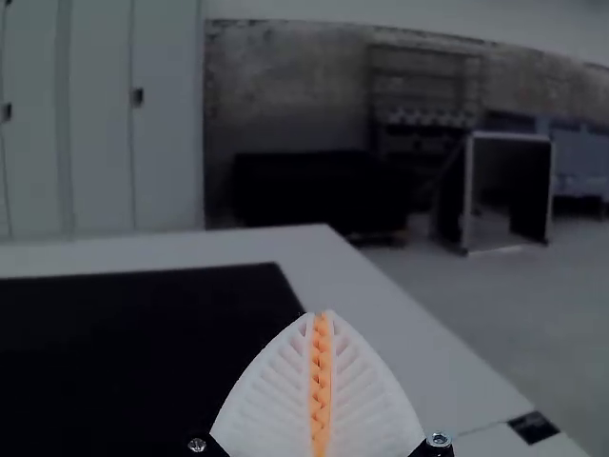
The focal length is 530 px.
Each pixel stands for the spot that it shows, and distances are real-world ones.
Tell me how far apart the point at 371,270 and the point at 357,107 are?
3.443m

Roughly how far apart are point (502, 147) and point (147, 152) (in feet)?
7.730

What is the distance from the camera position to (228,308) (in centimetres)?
73.8

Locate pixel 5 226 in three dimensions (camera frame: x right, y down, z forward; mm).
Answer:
(-2229, -89, 3208)

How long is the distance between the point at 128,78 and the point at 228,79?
3.007ft

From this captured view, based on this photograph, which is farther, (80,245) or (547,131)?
(547,131)

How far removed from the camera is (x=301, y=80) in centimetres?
399.9

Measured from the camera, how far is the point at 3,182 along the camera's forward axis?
3.118 m

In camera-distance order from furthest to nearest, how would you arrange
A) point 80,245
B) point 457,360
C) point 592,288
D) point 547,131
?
point 547,131 > point 592,288 > point 80,245 > point 457,360

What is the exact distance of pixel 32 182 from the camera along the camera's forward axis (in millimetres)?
3194

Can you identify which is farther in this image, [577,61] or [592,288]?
[577,61]

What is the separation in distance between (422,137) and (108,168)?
2.403 m

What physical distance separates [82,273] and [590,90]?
520.3 centimetres

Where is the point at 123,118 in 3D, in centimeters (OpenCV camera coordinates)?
(-125.8, -80.1, 323.9)

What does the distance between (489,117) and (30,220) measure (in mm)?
3891

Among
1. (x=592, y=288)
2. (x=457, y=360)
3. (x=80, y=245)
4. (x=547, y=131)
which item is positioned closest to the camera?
(x=457, y=360)

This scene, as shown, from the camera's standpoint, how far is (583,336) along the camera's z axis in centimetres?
216.9

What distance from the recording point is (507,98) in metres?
4.364

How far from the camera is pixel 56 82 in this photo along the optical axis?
301.5cm

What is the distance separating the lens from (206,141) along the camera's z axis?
396.2 centimetres

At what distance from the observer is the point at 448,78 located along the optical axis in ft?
13.814

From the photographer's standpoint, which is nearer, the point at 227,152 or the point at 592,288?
the point at 592,288

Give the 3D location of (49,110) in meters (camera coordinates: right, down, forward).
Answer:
(-1.783, -0.869, 3.070)
